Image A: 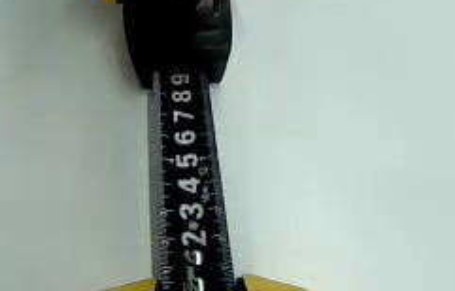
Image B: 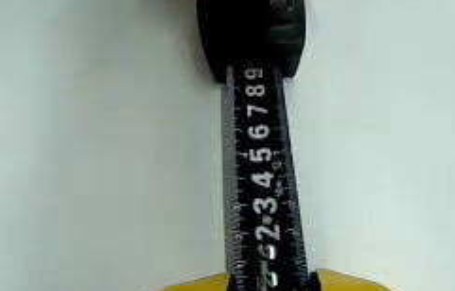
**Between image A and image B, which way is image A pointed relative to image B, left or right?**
Right

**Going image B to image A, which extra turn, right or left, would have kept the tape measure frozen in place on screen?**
Left

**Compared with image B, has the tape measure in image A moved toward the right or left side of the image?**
Left

